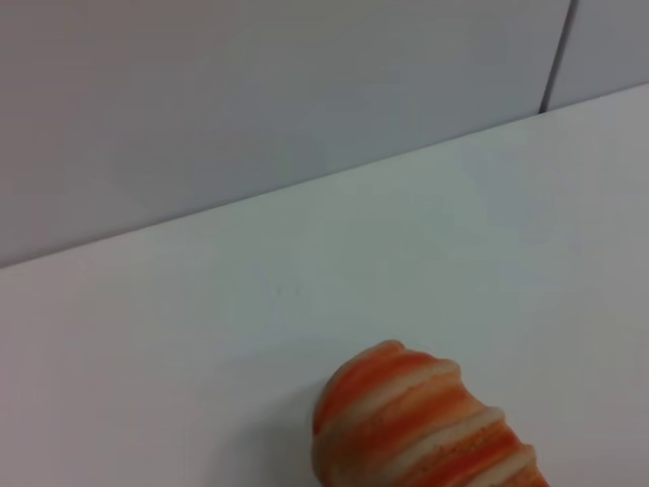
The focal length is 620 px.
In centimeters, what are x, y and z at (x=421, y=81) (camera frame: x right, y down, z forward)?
(6.4, -10.1, 38.2)

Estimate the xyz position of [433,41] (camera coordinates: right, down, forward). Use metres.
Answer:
(0.067, -0.119, 0.359)

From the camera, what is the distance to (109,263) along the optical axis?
399 mm

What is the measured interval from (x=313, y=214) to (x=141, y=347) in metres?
0.138

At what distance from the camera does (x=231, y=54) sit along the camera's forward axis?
0.323 metres

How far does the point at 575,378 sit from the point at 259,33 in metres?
0.243

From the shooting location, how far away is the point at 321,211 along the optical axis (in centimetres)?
41.2

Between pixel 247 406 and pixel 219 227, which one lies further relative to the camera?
pixel 219 227

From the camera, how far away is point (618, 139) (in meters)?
0.433

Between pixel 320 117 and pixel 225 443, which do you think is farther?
pixel 320 117

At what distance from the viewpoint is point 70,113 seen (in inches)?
12.68

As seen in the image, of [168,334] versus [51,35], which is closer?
[51,35]

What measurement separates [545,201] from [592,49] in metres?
0.105

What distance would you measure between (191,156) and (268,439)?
17.0 cm

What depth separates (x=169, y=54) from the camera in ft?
1.023

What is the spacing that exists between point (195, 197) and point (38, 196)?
9.2 cm

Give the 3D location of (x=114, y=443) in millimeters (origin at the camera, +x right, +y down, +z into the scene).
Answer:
(-106, 103, 324)

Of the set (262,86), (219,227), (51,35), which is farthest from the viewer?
(219,227)

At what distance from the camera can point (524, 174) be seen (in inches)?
16.50

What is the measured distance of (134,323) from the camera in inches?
14.56

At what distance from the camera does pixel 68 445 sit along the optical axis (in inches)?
12.76

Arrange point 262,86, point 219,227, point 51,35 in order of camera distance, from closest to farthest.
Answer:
point 51,35 → point 262,86 → point 219,227

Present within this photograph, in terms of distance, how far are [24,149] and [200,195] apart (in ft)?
0.354
